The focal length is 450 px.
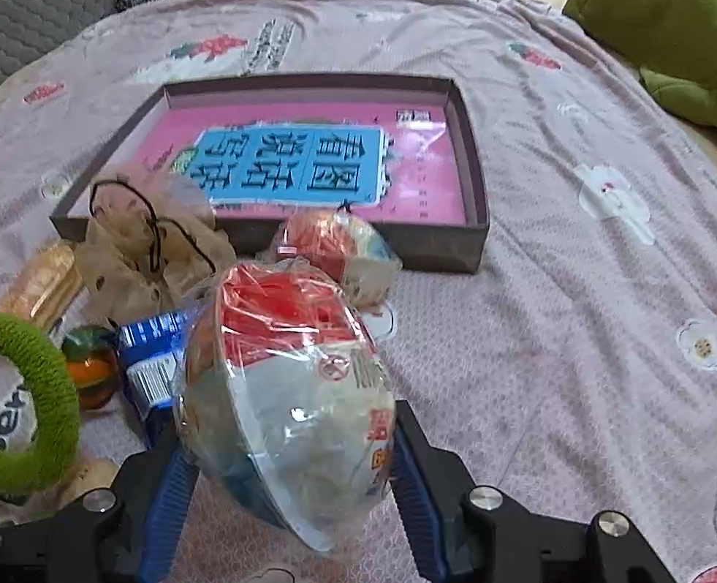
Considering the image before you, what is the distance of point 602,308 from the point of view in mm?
237

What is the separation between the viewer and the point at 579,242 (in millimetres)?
279

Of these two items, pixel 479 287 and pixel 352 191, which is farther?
pixel 352 191

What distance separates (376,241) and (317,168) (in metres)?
0.140

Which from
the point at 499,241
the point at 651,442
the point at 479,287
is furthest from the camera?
the point at 499,241

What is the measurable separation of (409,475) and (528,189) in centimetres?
28.5

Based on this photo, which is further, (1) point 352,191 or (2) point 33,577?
(1) point 352,191

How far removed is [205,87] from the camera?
413 mm

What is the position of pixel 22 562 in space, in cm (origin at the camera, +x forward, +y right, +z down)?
(5.2, -5.7, 4.9)

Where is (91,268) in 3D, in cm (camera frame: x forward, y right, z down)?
(21.7, -14.7, -1.3)

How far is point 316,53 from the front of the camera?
0.509m

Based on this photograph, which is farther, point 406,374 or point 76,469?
point 406,374

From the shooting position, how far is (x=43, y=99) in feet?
1.590

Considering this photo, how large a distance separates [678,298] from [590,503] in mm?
157

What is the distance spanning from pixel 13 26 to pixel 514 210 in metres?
1.074

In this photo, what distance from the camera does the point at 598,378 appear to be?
8.04 inches

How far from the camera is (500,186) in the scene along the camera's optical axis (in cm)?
32.5

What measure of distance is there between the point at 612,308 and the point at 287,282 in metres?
0.218

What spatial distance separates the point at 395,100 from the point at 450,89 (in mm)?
55

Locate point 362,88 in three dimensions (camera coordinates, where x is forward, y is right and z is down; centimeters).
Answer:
(40.6, 0.9, -19.6)

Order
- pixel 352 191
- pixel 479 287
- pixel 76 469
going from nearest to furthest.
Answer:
pixel 76 469 < pixel 479 287 < pixel 352 191

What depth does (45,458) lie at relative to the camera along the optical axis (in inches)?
5.01

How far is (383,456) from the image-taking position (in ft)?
0.298
